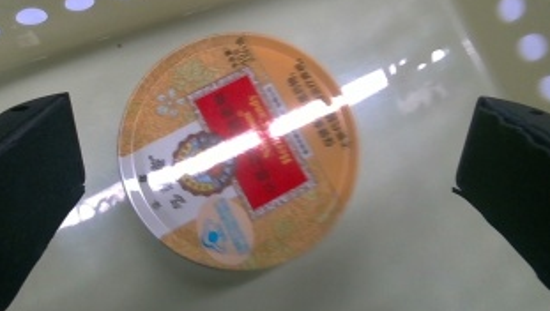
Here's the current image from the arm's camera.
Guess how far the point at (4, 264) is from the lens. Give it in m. 0.060 meters
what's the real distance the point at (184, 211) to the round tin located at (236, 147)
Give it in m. 0.023 meters
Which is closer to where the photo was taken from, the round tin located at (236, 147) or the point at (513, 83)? The round tin located at (236, 147)
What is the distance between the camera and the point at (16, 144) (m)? 0.062 meters
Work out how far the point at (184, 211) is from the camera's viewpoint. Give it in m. 0.105 meters
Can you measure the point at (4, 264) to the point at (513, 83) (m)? 0.159 meters
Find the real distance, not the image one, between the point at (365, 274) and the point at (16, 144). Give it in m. 0.110 meters
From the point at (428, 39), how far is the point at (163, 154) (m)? 0.109 meters
